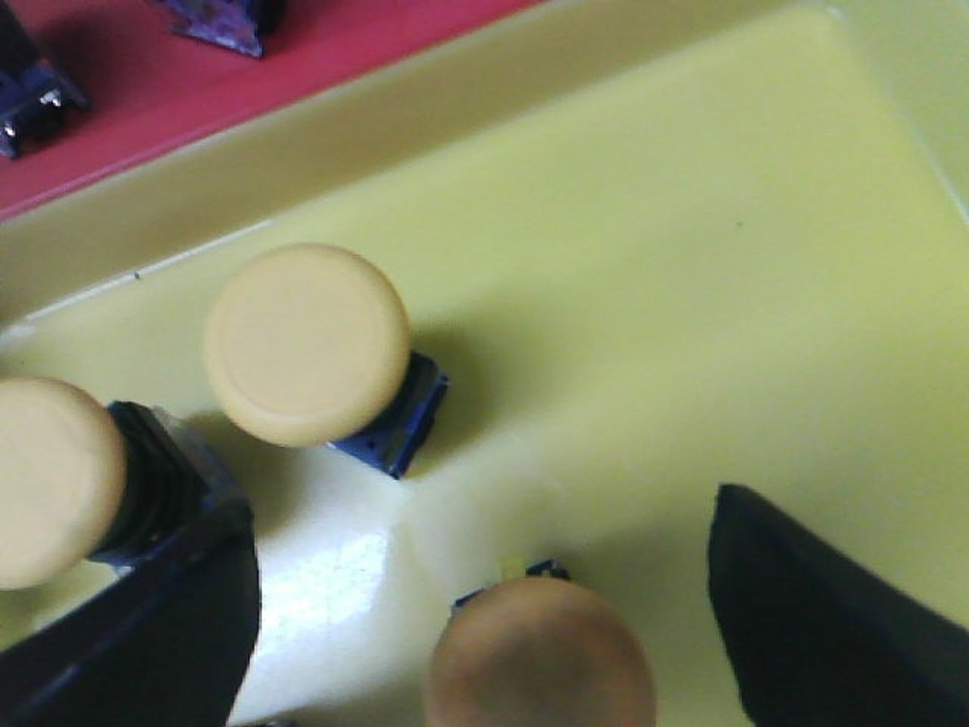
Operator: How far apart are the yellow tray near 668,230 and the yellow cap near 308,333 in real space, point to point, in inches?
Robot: 4.9
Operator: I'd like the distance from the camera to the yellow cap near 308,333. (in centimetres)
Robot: 13.6
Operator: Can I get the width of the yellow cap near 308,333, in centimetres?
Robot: 3.7
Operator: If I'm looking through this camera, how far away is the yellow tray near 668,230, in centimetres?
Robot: 22.1
